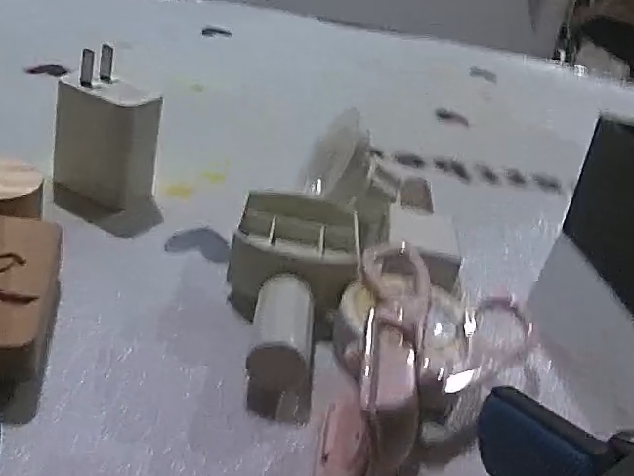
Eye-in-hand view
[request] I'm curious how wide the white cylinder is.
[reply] 1.9 cm.
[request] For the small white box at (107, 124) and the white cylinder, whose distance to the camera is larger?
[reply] The small white box.
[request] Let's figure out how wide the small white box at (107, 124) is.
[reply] 4.7 cm.
